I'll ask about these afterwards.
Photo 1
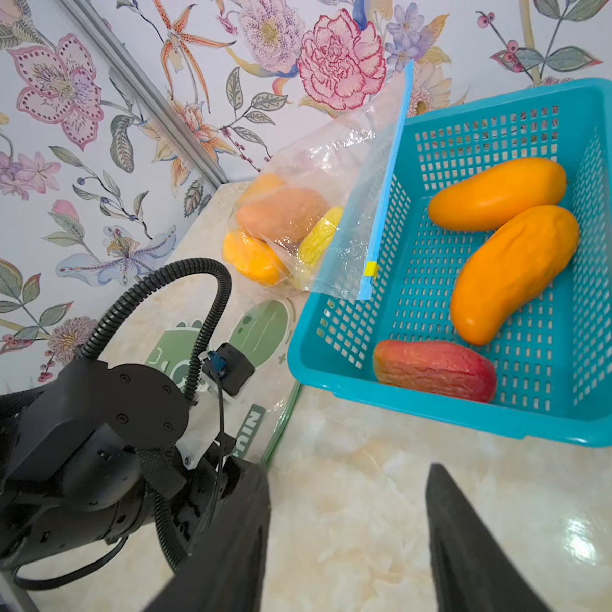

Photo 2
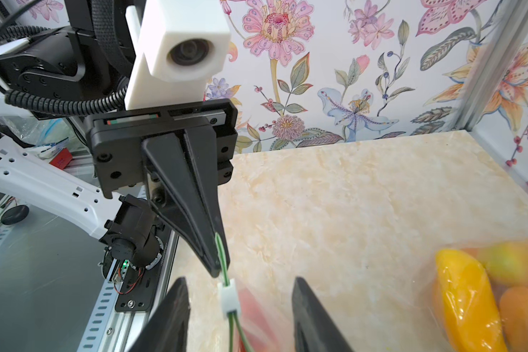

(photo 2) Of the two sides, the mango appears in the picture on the right.
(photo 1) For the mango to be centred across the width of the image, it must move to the left.
